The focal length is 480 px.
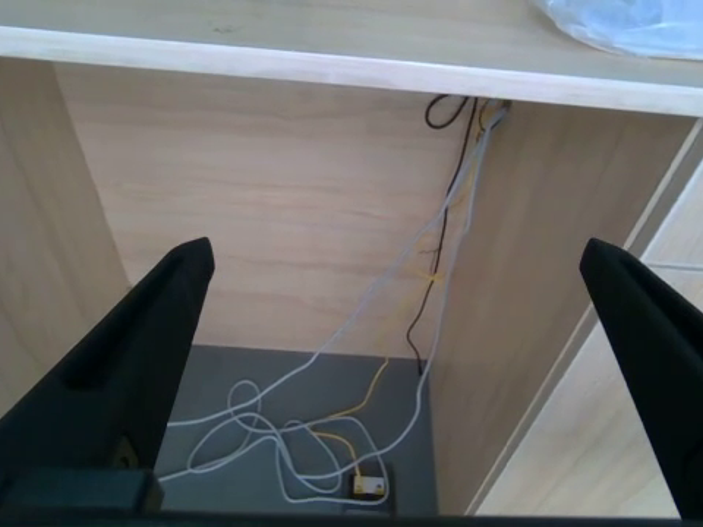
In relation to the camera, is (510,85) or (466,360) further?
(466,360)

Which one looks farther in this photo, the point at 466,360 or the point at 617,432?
the point at 466,360

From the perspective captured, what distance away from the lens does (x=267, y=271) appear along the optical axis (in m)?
1.094

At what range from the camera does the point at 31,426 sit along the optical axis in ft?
0.237

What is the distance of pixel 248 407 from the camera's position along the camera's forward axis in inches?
45.85

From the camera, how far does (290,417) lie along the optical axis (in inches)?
45.26

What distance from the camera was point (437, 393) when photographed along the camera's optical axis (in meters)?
1.103

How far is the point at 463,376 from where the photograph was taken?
3.001 feet

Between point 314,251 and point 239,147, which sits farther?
point 314,251

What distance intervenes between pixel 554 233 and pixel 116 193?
82.8 cm

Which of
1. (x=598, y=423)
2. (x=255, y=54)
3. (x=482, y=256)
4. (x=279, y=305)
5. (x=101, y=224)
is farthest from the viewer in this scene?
(x=279, y=305)

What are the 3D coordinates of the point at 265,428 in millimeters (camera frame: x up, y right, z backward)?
(-393, -201, -1131)

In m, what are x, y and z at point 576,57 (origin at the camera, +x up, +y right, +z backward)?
(0.149, 0.163, -0.339)

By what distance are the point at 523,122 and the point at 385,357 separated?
744 mm

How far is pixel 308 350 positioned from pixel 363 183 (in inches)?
21.29

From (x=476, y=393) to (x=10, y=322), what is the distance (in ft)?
2.524

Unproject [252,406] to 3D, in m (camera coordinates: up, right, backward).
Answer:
(-0.351, -0.239, -1.168)

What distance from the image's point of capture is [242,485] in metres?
1.052

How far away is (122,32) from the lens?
0.293 m

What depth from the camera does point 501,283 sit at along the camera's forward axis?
2.438 feet

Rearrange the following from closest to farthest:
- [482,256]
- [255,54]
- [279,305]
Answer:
[255,54]
[482,256]
[279,305]

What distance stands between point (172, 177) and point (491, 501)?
2.713ft

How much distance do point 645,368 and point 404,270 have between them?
3.129ft
